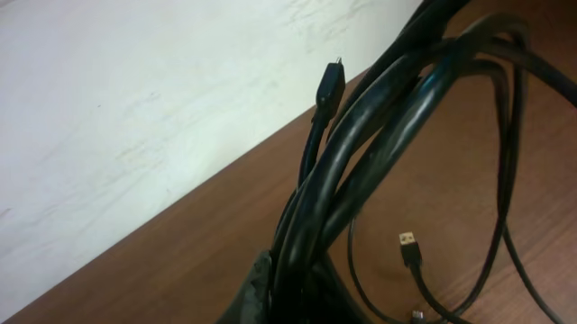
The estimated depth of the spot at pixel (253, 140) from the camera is 0.58m.
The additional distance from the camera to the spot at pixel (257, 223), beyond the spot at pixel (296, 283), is 0.41m.
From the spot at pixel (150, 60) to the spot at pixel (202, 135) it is 0.15m.
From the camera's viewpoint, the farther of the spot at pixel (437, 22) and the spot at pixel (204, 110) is the spot at pixel (204, 110).
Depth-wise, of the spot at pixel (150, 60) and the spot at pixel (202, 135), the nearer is the spot at pixel (150, 60).
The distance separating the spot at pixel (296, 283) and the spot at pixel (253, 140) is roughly 0.52m.
